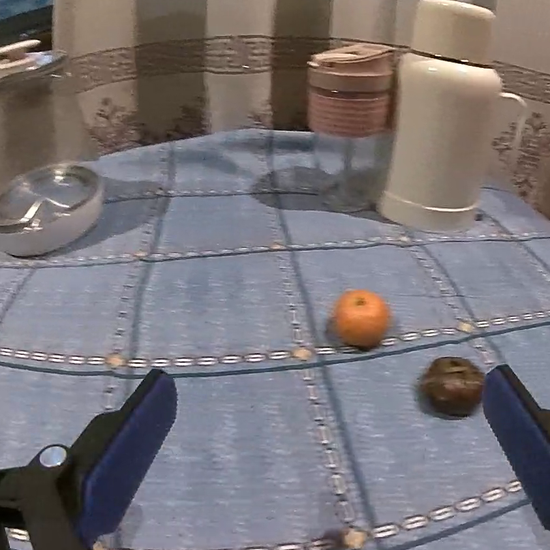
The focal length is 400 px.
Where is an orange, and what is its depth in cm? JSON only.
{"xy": [360, 312], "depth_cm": 26.4}
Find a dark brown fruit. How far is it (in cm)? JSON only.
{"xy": [451, 382], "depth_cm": 22.6}
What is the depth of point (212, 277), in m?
0.32
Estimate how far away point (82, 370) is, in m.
0.23
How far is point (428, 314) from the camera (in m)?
0.30
